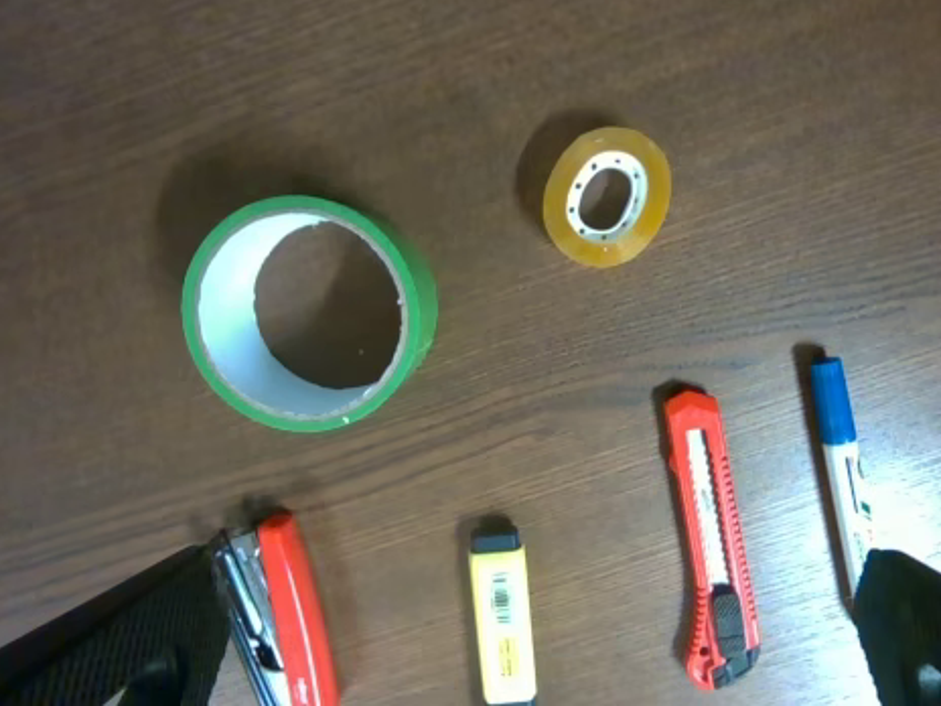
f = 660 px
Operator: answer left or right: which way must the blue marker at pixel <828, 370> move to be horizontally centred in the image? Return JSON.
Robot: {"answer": "left"}
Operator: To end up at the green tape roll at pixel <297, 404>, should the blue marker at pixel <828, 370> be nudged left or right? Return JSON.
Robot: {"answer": "left"}
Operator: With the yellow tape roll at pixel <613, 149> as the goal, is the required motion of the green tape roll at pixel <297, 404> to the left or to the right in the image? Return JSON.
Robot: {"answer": "right"}
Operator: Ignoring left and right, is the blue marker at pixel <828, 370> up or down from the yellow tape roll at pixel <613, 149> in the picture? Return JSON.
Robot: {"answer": "down"}
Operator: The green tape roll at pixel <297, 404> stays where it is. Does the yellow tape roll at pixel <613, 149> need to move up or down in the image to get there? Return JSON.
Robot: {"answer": "down"}
